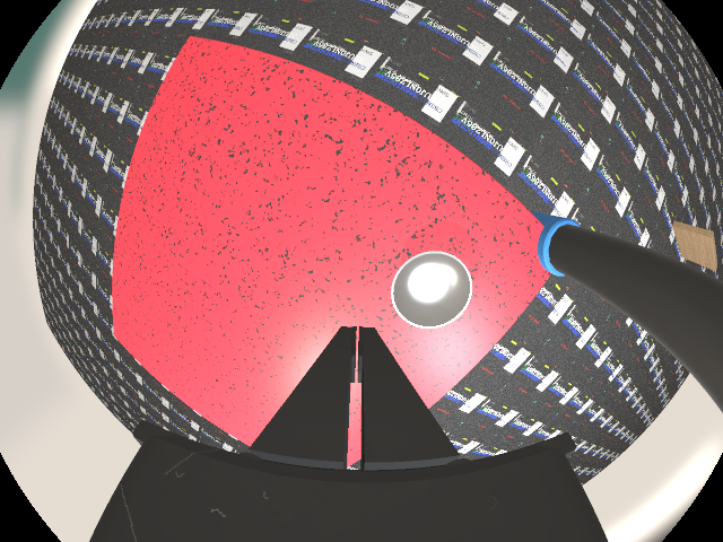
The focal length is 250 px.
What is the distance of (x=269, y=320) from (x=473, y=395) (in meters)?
1.221

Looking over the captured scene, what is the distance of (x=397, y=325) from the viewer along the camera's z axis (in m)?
0.371

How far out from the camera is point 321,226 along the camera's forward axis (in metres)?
0.337

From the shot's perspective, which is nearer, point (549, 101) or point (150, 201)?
point (150, 201)

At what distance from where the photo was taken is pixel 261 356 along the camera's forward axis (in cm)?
41.7

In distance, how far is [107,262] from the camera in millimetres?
1166

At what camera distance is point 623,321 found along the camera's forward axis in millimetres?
933

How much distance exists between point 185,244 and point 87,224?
2.011 metres

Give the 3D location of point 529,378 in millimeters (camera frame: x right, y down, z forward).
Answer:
(931, 598, 1091)

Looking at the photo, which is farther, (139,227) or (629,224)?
(629,224)

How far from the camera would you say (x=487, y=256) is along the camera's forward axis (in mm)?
327

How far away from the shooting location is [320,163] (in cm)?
31.2

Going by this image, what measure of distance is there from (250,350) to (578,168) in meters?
1.365

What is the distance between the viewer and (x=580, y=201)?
2.634ft

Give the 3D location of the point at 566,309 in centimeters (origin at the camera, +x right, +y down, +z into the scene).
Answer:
(102.6, 19.5, 95.7)

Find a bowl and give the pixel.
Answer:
(432, 289)

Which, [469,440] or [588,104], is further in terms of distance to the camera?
[469,440]

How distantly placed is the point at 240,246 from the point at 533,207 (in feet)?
3.434
